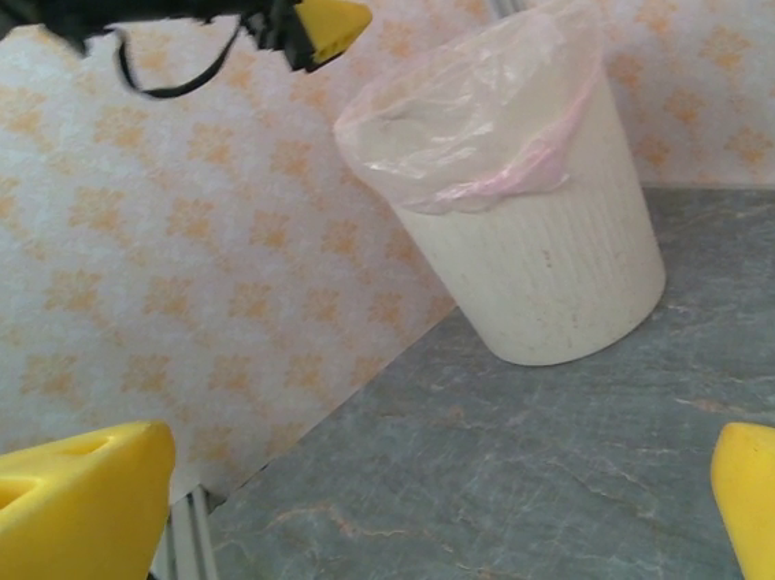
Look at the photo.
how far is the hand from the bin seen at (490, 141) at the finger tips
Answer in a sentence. The distance separating the bin seen at (490, 141) from the fingertips is 33.8 centimetres.
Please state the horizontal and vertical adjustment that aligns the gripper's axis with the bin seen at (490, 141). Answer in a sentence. Aligning the claw with the bin seen at (490, 141) in the gripper frame takes 3.5 centimetres right and 3.4 centimetres down.
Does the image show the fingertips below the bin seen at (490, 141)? Yes.
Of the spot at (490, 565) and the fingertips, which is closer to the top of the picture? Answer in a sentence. The fingertips are closer to the top edge than the spot at (490, 565).
